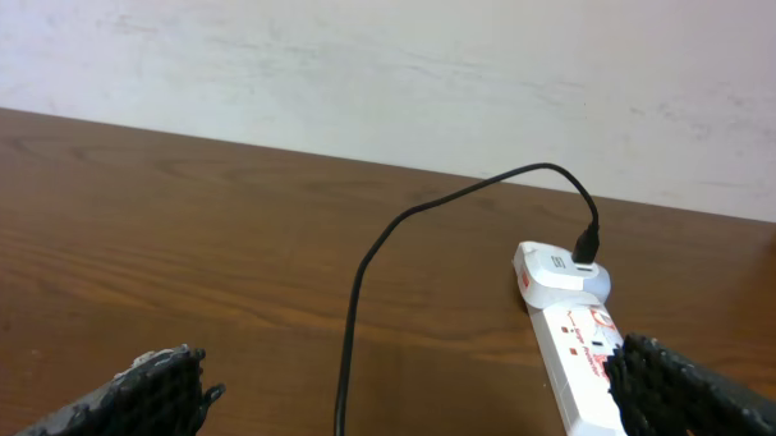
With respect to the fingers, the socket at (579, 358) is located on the right.
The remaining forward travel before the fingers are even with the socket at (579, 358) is 159 millimetres.
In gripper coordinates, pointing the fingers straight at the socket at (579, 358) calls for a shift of 130 millimetres right and 136 millimetres down.
